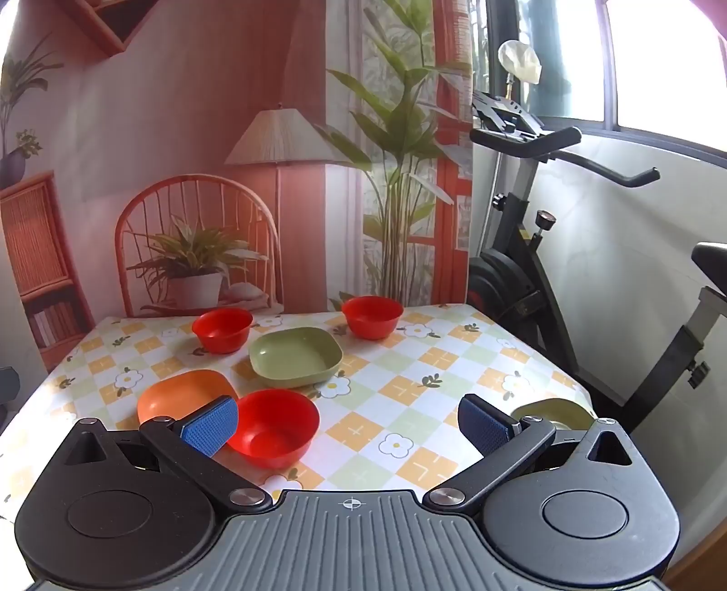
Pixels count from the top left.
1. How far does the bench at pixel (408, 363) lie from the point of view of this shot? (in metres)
0.573
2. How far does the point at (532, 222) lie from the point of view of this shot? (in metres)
0.880
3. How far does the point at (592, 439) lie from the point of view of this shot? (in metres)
0.070
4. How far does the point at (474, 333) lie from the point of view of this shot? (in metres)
0.661
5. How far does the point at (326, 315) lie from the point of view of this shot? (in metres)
0.748
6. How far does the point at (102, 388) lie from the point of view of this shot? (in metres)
0.480
